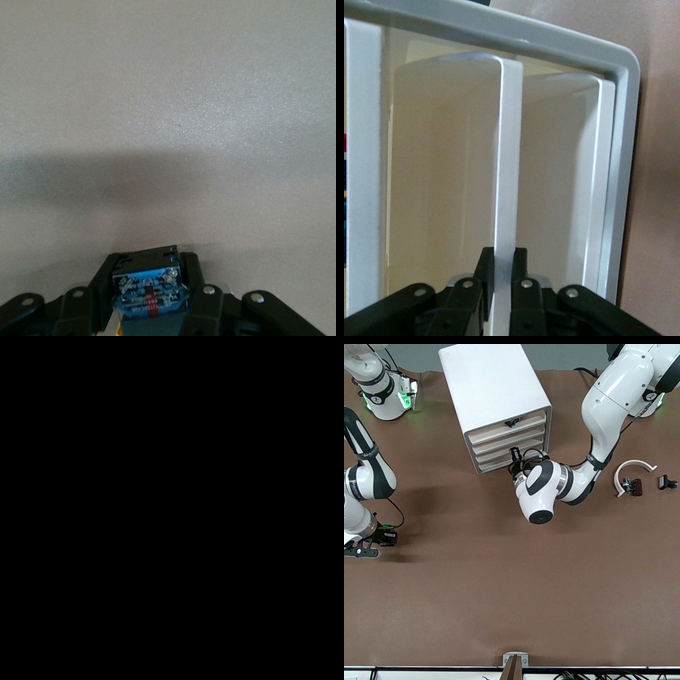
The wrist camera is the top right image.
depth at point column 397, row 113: 0.275 m
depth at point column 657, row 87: 0.163 m
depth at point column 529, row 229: 0.241 m
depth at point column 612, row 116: 0.171 m
